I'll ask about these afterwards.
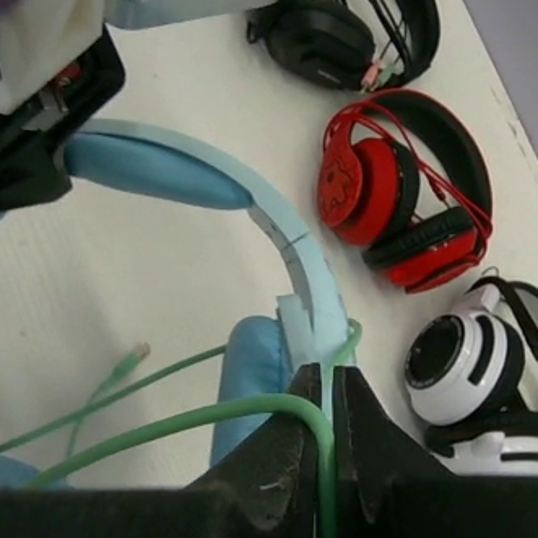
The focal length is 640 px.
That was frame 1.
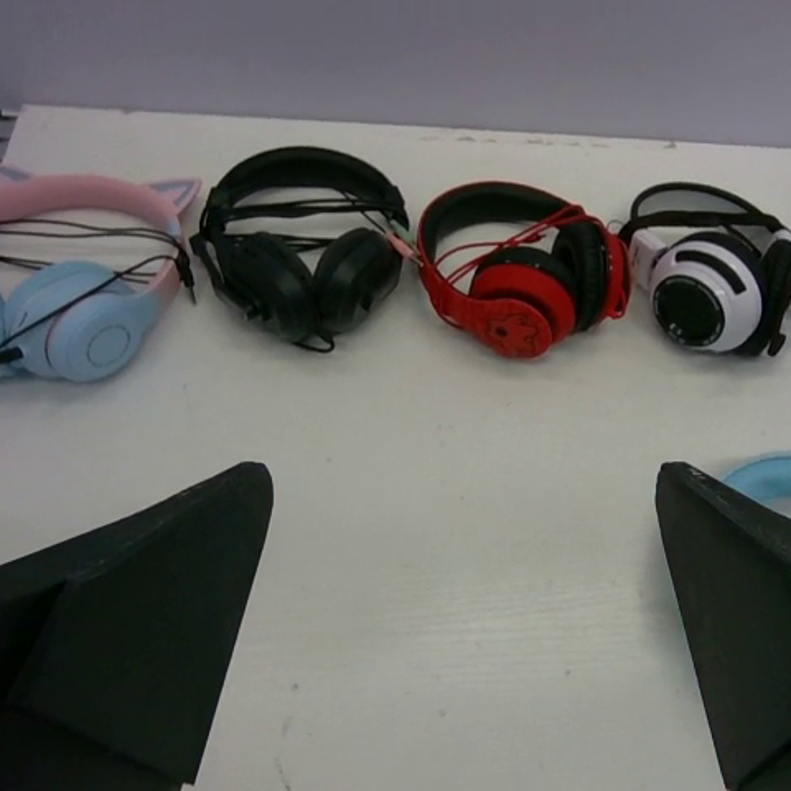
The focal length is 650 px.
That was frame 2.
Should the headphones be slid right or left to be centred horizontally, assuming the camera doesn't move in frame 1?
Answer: Left
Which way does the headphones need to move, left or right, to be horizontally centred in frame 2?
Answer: Left
